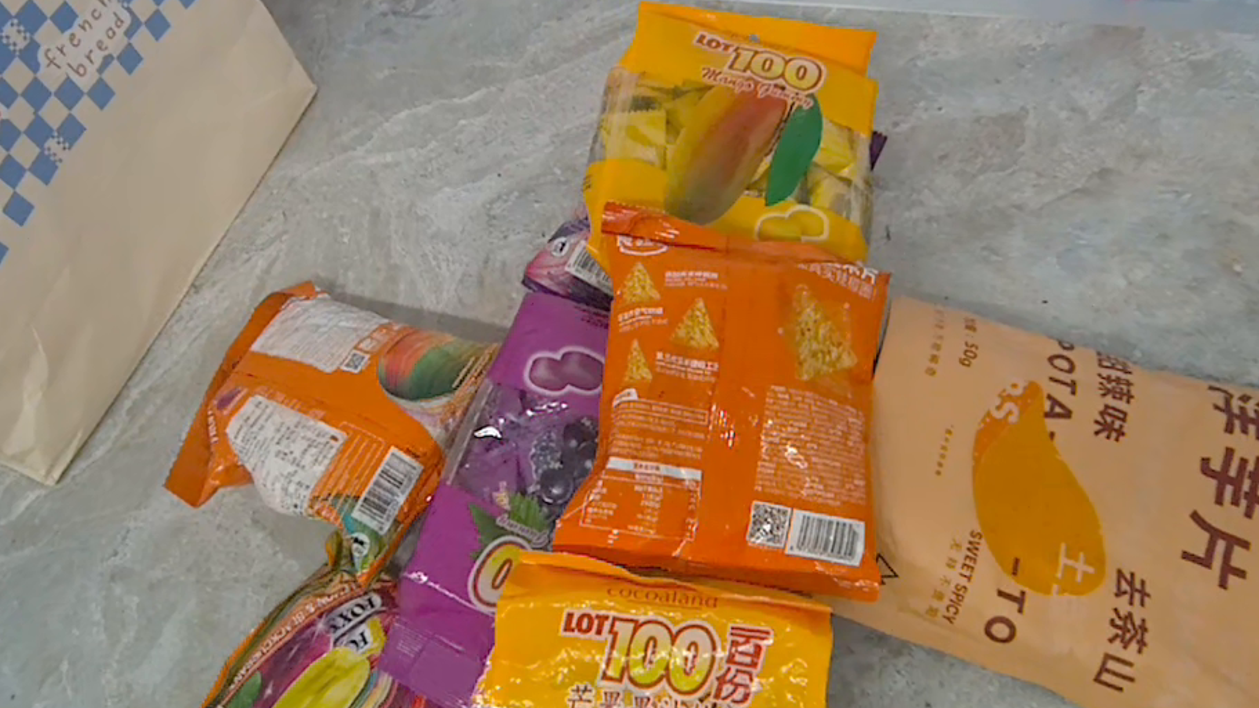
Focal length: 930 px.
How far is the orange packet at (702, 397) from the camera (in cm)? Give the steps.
Physical size ≈ 11.2 cm
Endpoints: (604, 382), (868, 423)
Apparent size = sqrt((868 - 604)^2 + (423 - 382)^2) = 267 px
Depth = focal length * physical size / apparent size = 930 * 11.2 / 267 = 39.0 cm
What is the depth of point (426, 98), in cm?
60.2
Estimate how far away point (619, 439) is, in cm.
37.3
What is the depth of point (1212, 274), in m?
0.484
